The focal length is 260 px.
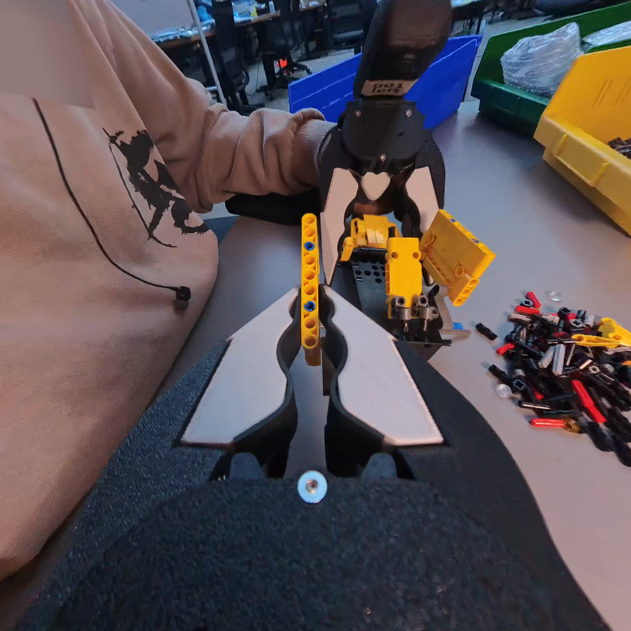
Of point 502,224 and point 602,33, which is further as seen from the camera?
point 602,33

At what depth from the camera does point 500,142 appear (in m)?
0.416

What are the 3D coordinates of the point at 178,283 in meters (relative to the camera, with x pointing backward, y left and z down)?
(-0.257, 0.133, -0.031)

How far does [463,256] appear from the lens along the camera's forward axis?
0.571ft

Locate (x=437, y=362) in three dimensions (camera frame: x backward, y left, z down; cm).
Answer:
(-20.2, -9.3, 3.5)

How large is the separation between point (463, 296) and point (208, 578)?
0.188 metres

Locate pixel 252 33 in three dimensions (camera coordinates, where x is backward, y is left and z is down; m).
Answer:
(-3.787, 0.900, -4.036)

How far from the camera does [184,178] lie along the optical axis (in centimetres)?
36.4

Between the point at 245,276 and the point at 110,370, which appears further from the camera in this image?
the point at 245,276

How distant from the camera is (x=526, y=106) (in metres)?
0.382

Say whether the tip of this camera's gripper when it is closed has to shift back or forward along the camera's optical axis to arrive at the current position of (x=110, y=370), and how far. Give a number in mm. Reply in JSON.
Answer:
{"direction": "forward", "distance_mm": 43}

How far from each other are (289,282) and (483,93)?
509 mm

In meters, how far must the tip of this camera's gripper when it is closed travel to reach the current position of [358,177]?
0.164

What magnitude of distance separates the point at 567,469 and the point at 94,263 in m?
0.338

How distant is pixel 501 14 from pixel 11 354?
755.6cm

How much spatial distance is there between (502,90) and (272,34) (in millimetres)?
4792

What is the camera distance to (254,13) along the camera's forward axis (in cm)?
339.5

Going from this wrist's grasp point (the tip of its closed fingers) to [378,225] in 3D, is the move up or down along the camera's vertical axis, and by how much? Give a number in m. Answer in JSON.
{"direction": "up", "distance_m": 0.068}

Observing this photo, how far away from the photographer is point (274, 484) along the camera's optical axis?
0.052 metres

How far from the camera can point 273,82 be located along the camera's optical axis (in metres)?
3.936

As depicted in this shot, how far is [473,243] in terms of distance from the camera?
0.167m

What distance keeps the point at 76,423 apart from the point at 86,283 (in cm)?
9.7

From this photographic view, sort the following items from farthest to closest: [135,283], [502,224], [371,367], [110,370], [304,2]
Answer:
[304,2] > [502,224] > [135,283] > [110,370] > [371,367]

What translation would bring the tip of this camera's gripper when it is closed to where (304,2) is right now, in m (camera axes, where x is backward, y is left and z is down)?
(-4.159, 0.179, -5.089)

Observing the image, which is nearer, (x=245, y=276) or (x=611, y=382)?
(x=611, y=382)

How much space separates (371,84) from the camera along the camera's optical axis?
8.02 inches

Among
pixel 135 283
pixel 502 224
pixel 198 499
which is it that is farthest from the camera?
pixel 502 224
